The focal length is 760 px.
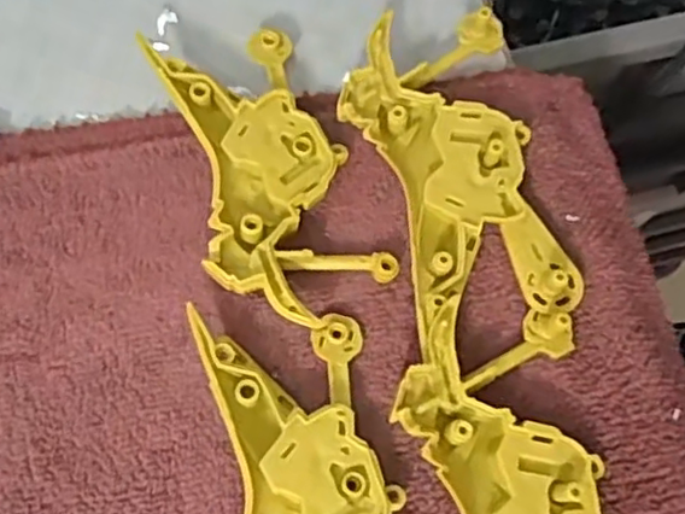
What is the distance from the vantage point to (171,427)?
0.687 ft

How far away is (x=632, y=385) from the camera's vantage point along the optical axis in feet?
0.720

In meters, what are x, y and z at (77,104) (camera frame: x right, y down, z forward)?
(-0.088, -0.051, 0.246)

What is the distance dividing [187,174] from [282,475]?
97 mm

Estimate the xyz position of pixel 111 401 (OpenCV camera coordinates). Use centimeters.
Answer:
(-6.6, 4.1, 21.0)

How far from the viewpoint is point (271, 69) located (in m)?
0.244

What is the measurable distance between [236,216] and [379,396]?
2.63 inches

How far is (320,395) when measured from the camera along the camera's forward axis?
21.4 centimetres

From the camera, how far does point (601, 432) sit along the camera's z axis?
21.5 centimetres

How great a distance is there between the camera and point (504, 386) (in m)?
0.219

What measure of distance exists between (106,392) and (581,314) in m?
0.137

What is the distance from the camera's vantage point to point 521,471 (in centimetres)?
20.3

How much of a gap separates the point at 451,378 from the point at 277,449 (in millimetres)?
50

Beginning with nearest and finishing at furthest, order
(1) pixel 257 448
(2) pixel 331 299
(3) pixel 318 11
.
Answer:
(1) pixel 257 448 → (2) pixel 331 299 → (3) pixel 318 11

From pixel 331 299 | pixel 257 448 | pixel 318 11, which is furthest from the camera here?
pixel 318 11

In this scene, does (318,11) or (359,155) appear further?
(318,11)

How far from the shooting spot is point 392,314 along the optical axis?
8.81 inches

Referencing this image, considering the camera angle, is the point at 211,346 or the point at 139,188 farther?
the point at 139,188

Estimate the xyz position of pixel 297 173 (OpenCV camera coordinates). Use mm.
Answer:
(-14, -25, 229)

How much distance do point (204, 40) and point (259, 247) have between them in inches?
3.34

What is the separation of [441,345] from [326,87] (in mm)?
97

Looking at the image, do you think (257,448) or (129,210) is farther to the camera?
(129,210)

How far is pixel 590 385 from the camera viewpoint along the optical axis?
219mm
